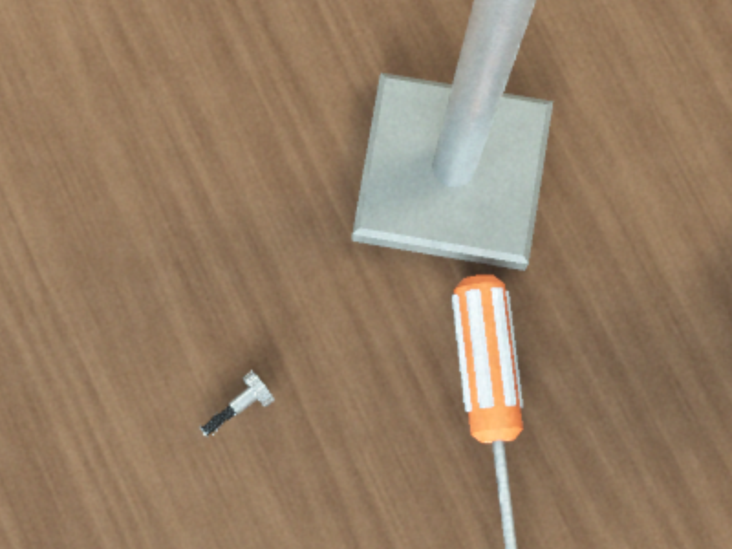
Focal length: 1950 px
Input: Depth reading at the screwdriver at pixel (493, 394)? (in m) Digits only.
Output: 0.613
Input: Which sits closer to the camera, the point at (436, 64) or the point at (489, 68), in this frame?
Output: point at (489, 68)
Input: Can you tell how far the bolt at pixel (240, 403) is from the camera? (in m) Digits only.
Output: 0.619
